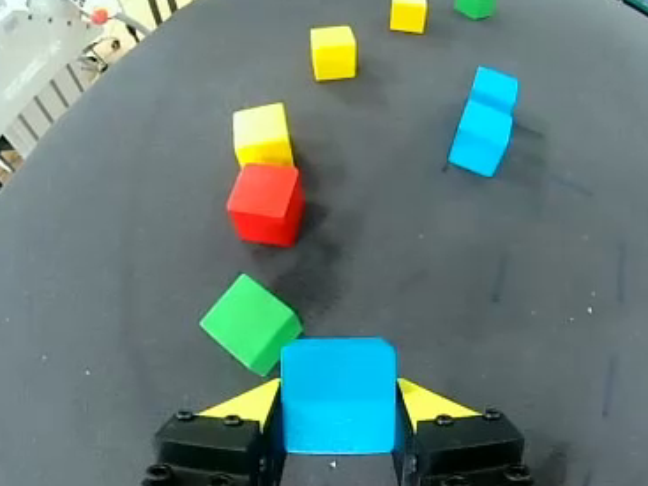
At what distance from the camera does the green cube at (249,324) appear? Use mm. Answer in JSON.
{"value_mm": 146}
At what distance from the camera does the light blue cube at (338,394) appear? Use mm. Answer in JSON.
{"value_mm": 84}
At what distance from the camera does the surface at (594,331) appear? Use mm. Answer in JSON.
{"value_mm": 155}
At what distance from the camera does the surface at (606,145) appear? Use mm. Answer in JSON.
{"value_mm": 215}
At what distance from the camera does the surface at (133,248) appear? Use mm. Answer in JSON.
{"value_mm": 203}
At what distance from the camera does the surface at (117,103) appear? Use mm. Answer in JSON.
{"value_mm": 276}
